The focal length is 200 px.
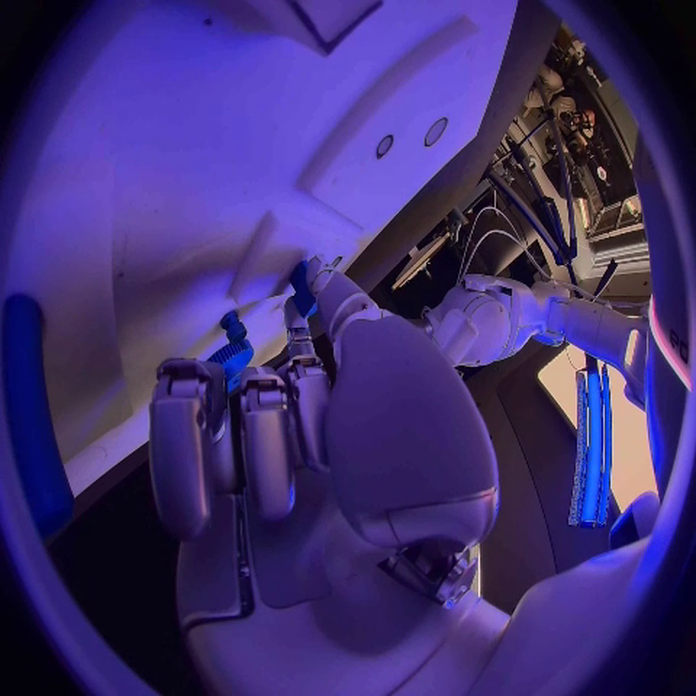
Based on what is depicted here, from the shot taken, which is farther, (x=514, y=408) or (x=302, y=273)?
(x=514, y=408)

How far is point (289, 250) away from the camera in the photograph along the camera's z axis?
0.11 meters

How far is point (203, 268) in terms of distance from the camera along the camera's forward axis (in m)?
0.07

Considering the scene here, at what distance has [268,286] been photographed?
0.12 metres

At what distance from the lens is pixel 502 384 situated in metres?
2.00

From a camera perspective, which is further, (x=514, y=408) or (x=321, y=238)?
(x=514, y=408)

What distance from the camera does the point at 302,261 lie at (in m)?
0.13

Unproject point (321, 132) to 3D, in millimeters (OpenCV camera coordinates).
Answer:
(-9, -70, 61)

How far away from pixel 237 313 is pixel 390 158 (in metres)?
0.13

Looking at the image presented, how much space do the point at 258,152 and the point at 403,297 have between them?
2402 mm

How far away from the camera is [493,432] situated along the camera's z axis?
1673mm

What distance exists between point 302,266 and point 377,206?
76 millimetres

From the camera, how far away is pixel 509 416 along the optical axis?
1.63 metres

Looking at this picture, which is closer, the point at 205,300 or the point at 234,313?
the point at 205,300

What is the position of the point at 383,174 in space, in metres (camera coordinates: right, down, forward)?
(0.027, -0.090, 0.107)

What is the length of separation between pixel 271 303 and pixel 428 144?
161mm

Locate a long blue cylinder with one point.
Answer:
[34,421]

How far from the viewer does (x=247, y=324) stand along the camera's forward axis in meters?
0.16
